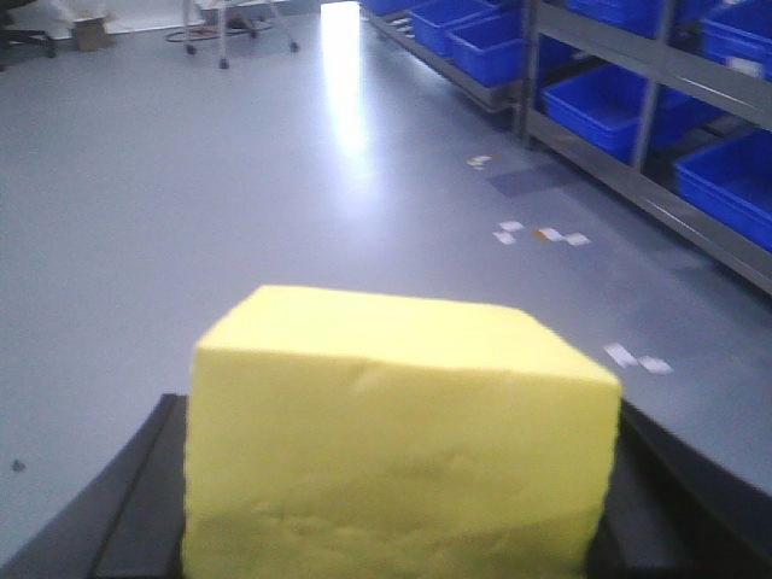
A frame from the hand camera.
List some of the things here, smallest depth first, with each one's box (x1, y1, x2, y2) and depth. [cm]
blue plastic bin: [702, 0, 772, 80]; 148.6 cm
gray metal shelf: [521, 0, 772, 294]; 148.8 cm
blue plastic bin: [676, 129, 772, 251]; 181.0 cm
blue plastic bin: [544, 64, 723, 162]; 230.0 cm
blue plastic bin: [449, 11, 574, 87]; 240.6 cm

